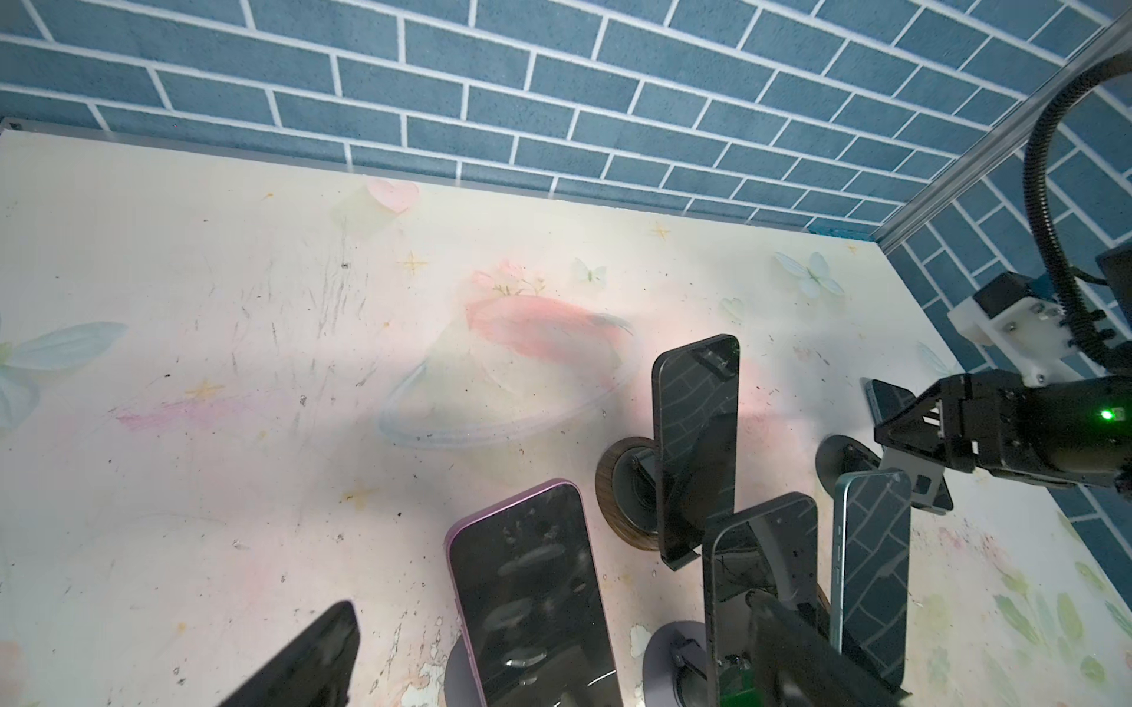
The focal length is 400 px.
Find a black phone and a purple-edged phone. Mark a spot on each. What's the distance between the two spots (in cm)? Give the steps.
Black phone: at (697, 369), depth ≈ 25.8 cm
Purple-edged phone: at (520, 558), depth ≈ 18.8 cm
Difference across the image ≈ 13.9 cm
Depth difference = 25.8 - 18.8 = 7.0 cm
Distance = √(difference across the image² + depth difference²) = √(13.9² + 7.0²) = 15.6 cm
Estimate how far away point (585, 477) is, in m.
0.348
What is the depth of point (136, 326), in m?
0.306
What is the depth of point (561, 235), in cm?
48.0
